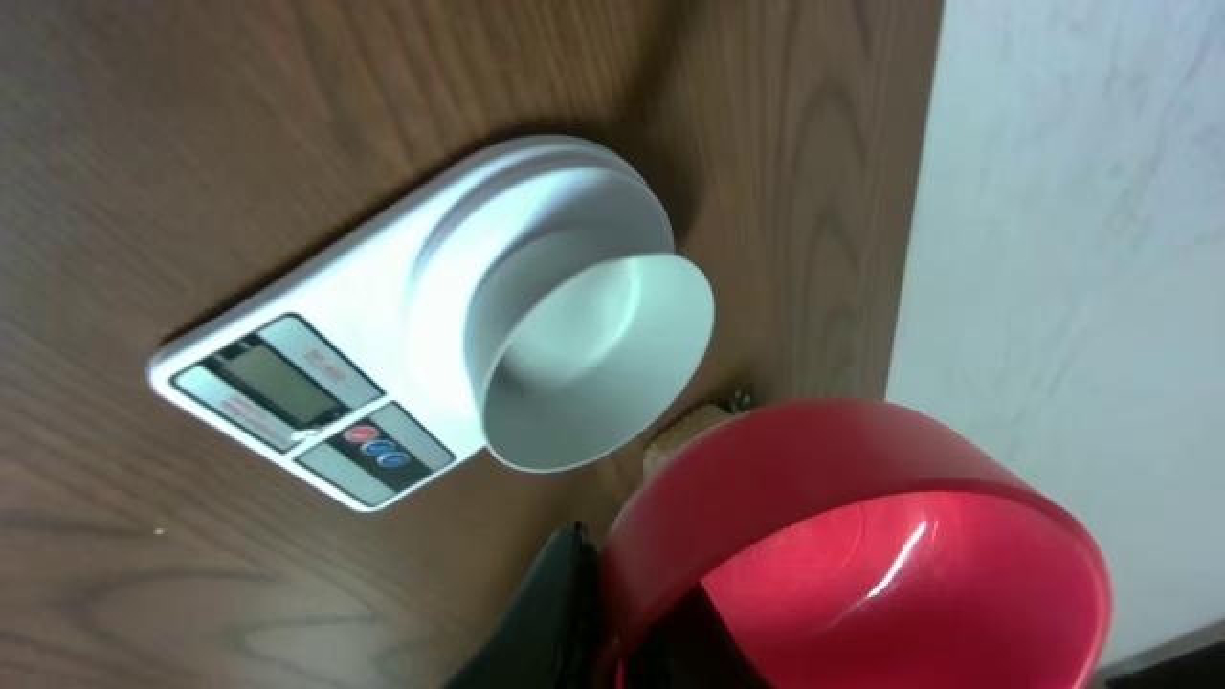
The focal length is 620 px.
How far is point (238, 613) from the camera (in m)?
0.357
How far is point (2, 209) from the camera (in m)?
0.191
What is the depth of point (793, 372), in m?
0.587
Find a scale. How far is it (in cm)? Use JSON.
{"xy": [494, 324], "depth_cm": 23.7}
